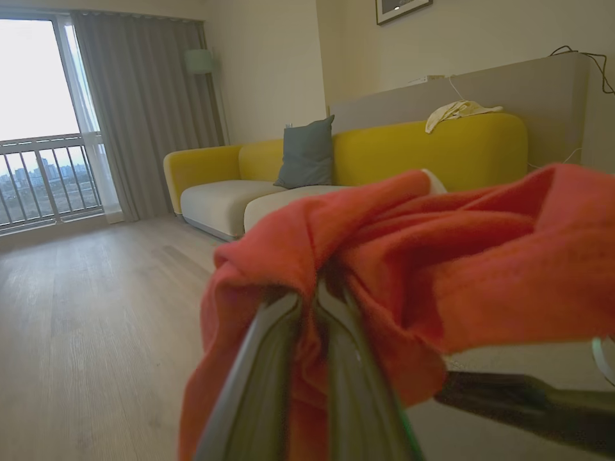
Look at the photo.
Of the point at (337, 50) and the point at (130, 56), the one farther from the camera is the point at (130, 56).
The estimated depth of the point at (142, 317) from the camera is 1.4 m.
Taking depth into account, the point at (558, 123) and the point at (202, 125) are 3.5 m apart.
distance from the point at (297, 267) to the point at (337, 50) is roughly 2.7 m
